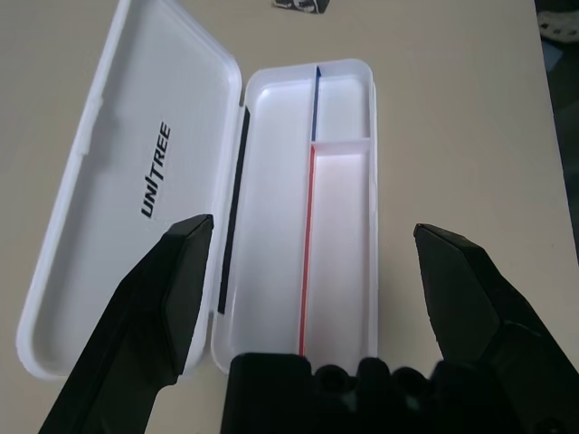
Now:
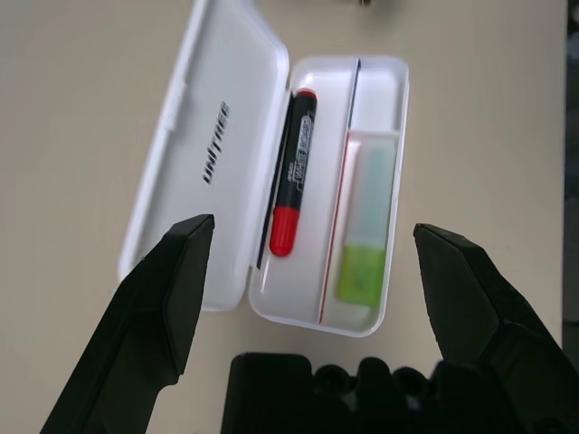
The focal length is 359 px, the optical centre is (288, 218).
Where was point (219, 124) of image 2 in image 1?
[159, 148]
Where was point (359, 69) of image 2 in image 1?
[319, 76]
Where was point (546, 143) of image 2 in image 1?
[537, 132]
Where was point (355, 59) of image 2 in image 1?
[314, 66]
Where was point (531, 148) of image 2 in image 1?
[521, 140]
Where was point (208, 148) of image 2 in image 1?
[146, 177]
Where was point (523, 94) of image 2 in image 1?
[502, 83]
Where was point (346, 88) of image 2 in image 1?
[308, 98]
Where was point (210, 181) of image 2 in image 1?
[151, 214]
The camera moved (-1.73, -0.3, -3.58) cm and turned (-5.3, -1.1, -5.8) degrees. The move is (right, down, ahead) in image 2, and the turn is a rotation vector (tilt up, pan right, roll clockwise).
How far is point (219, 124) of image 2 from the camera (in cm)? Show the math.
Match in image 1: (159, 148)
Lens distortion: small
Without the rotation = (159, 148) rotated by (5.3, 1.1, 5.8) degrees = (173, 101)
Shift in x = 173 - 219 = -46 px
Pixels from centre = 173 - 288 = -115 px
Depth = (focal length * move right - pixels from centre * move ahead) / shift = (359 * (-1.73) - (-115) * (-3.58)) / (-46) = (-621.07 - 411.7) / (-46) = -1032.77 / (-46) = 22.5 cm
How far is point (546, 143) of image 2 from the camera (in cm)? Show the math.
Match in image 1: (537, 132)
Lens distortion: small
Without the rotation = (537, 132) rotated by (5.3, 1.1, 5.8) degrees = (563, 122)
Shift in y = 122 - 143 = -21 px
Pixels from centre = 122 - 218 = -96 px
Depth = (focal length * move down - pixels from centre * move ahead) / shift = (359 * (-0.3) - (-96) * (-3.58)) / (-21) = (-107.7 - 343.68) / (-21) = -451.38 / (-21) = 21.5 cm
